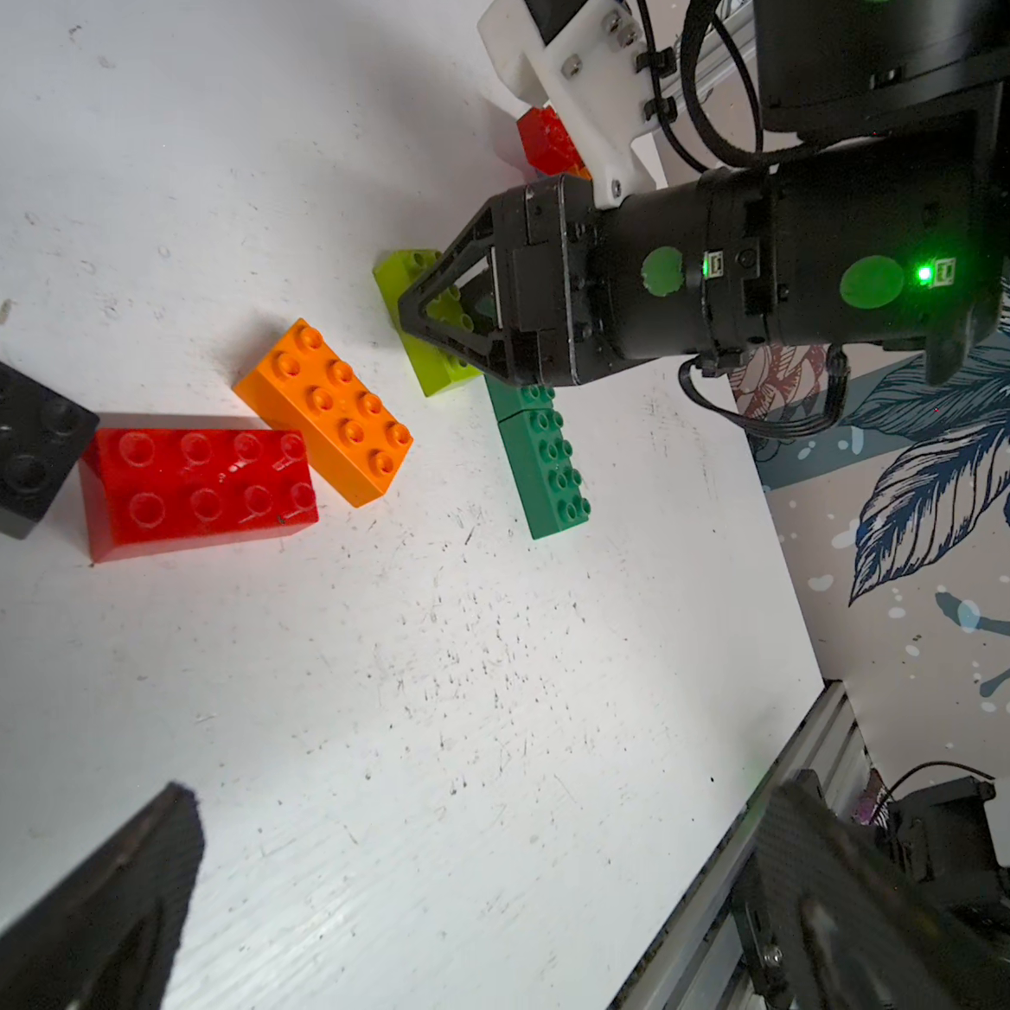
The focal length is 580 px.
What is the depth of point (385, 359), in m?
0.274
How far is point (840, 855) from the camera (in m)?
0.076
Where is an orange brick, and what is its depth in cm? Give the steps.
Position in the image: (305, 392)
Opposite edges: (269, 355), (394, 478)
Apparent size = sqrt((394 - 269)^2 + (478 - 355)^2) = 175 px
Real size: about 6.2 cm
Distance from the camera = focal length * real size / apparent size = 580 * 6.2 / 175 = 20.5 cm
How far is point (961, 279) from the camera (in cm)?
15.8
